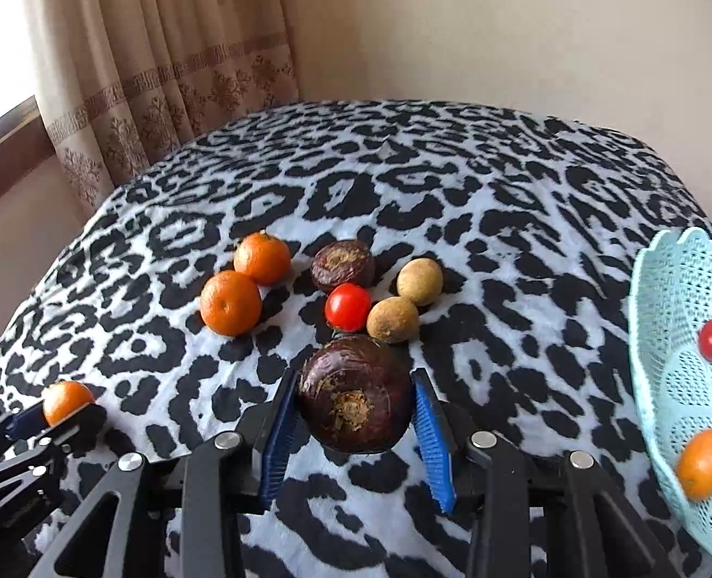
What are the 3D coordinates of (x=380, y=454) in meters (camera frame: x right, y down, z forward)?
(0.012, 0.077, 0.142)

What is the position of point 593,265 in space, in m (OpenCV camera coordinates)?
(0.171, -0.017, 0.196)

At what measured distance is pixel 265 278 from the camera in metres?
0.209

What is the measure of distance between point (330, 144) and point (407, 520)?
37.4 cm

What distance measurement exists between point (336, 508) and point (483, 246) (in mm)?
190

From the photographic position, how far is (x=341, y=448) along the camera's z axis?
10.6 cm

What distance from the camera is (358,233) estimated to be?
25.1 centimetres

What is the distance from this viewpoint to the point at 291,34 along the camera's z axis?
2.949 ft

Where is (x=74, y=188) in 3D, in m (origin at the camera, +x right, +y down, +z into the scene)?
(-0.619, -0.226, 0.516)

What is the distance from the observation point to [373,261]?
8.21 inches

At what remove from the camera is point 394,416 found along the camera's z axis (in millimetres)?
103

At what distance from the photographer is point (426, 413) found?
3.63 inches

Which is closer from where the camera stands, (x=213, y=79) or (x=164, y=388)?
(x=164, y=388)

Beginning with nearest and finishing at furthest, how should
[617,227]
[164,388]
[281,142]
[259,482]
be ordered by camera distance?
[259,482]
[164,388]
[617,227]
[281,142]

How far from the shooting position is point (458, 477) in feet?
0.213

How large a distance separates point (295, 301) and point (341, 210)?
0.317 feet

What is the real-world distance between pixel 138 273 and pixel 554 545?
333 mm

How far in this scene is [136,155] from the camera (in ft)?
1.768

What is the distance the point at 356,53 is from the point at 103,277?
3.277ft

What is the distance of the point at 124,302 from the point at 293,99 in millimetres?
1066

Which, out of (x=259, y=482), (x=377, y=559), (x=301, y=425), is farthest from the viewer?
(x=301, y=425)

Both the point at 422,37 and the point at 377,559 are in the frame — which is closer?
the point at 377,559
